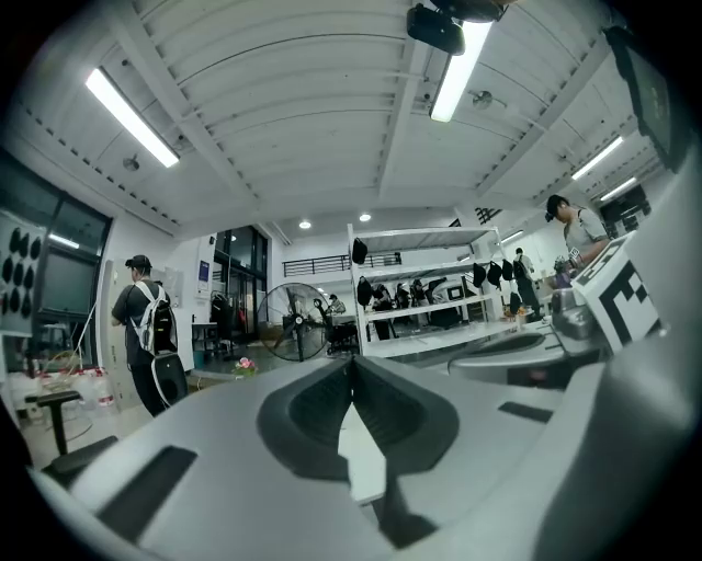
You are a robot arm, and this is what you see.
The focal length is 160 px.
Depth difference? pixel 214,338 vs. pixel 351,139. Answer in m. Digits only. Answer: 1.36
What is the true 3D distance from pixel 395,170 to pixel 214,338 in m? Digits only. Answer: 4.67
Quick one: depth of pixel 371,296 in m? Digits only. Answer: 1.51
Give me the range from the camera to pixel 246,135. Answer in m. Digits only. Answer: 1.22
Seen from the camera, which is farther off, pixel 395,170 or pixel 307,149? Answer: pixel 395,170
